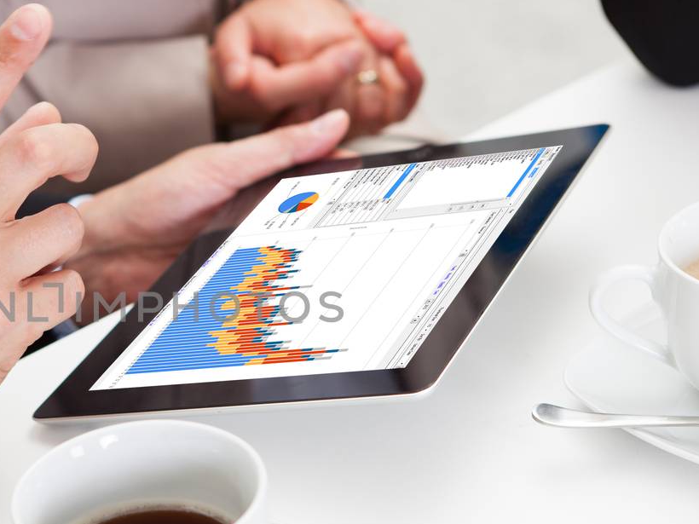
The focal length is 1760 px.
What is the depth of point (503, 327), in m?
0.753
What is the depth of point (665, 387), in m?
0.684
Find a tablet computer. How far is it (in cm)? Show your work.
Position in the image: (334, 280)
Endpoints: (35, 416), (604, 129)
Size in the image = sqrt((604 - 35)^2 + (416 - 129)^2) = 637 px
True size ≈ 26.5 cm
Depth = focal length * true size / size in the image = 1760 * 26.5 / 637 = 73.2 cm
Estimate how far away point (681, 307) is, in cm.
65.2
